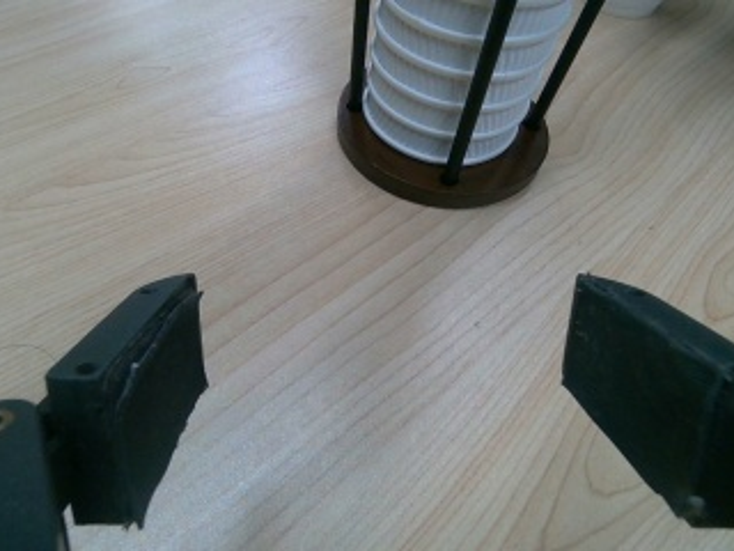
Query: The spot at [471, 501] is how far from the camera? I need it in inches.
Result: 6.4 in
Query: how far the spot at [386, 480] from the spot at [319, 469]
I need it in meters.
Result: 0.022 m
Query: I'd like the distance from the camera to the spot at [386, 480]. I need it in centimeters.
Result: 16.1 cm
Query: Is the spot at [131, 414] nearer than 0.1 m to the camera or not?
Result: yes
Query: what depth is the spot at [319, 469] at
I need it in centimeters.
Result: 16.0 cm
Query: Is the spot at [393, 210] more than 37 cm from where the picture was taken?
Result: no
